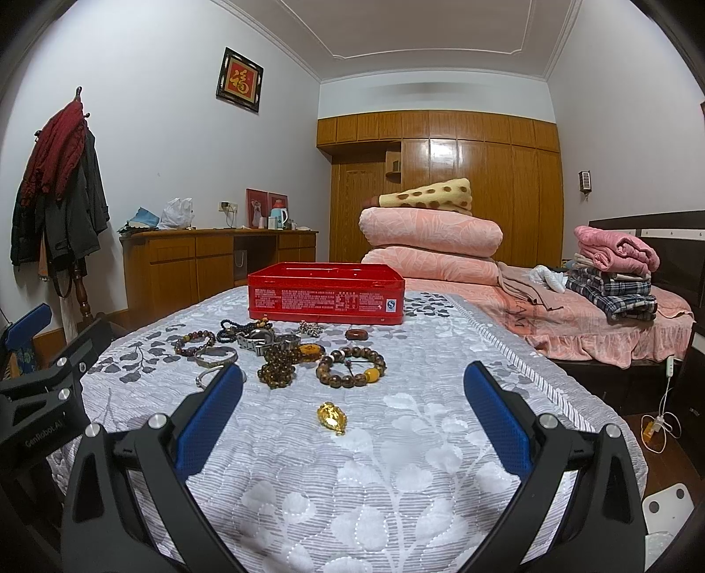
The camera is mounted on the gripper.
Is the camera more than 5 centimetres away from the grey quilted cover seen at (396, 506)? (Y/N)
Y
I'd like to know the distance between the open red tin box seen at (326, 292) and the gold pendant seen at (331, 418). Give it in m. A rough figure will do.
0.24
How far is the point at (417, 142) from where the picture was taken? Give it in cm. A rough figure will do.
322
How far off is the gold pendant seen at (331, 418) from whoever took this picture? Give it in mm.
175
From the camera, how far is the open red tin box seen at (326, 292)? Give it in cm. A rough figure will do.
40
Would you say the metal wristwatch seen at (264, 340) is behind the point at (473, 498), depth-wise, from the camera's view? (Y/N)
Y
